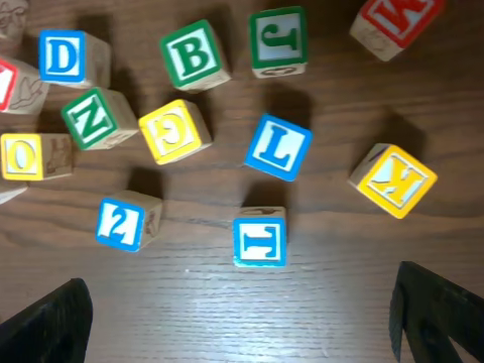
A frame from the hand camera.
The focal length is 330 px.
Q1. Sideways move to line up with the yellow cube @ 171,126, please.
A1. It comes to 3.6 centimeters left.

Q2. so is the blue-lettered cube @ 279,146 left of the tool tip or what
A2. No

Q3. fingertips to the blue-lettered cube @ 279,146, forward component along the tool axis only?
A3. About 10.1 centimeters along the axis.

Q4. Robot, how far up or down in your own frame do you need to shift to line up with the yellow cube @ 171,126?
A4. Estimate: 2.0 centimeters up.

Q5. In the gripper frame, where vertically is the blue-lettered cube @ 279,146 compared with the gripper's line of pointing?
A5. Go 1.2 centimeters up.

Q6. How deep is the yellow cube @ 171,126 relative to the fingertips, in the gripper's pointing direction?
A6. Looks like 11.4 centimeters.

